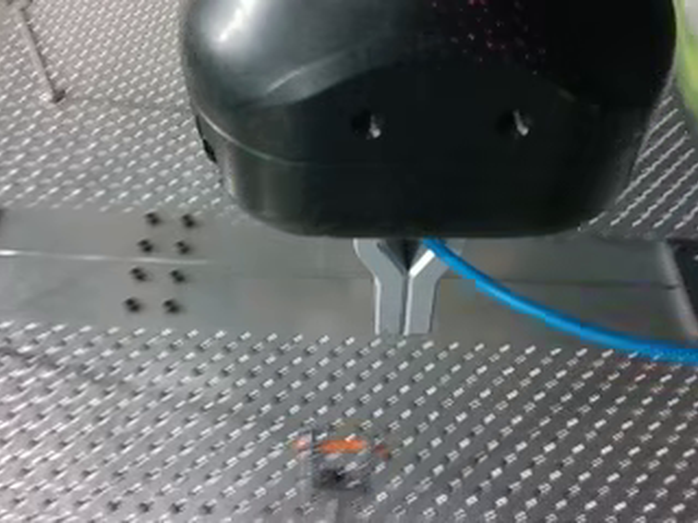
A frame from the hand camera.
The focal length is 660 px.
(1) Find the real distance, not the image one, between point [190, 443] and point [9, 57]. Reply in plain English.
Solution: About 19.0 inches, straight-line.
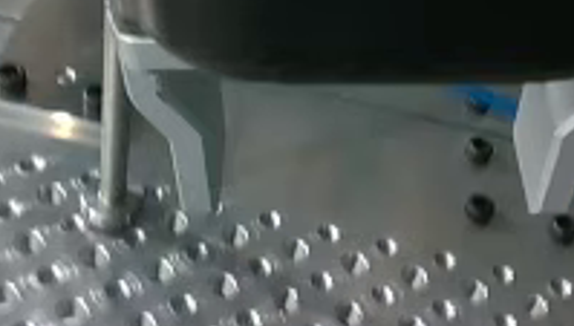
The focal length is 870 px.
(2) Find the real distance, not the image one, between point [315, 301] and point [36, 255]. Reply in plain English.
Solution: About 3.4 inches, straight-line.
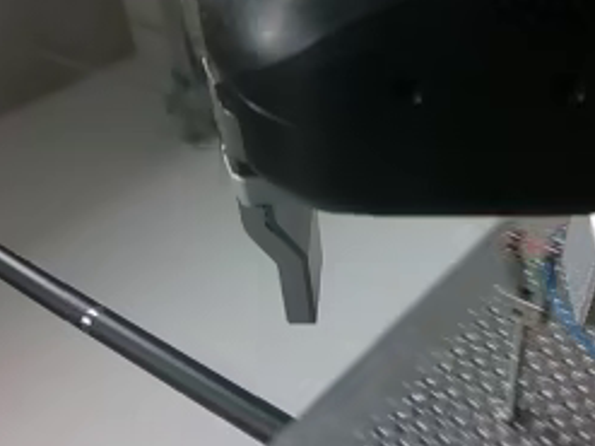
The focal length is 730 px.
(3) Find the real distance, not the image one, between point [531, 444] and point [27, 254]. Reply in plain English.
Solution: About 68.1 inches, straight-line.
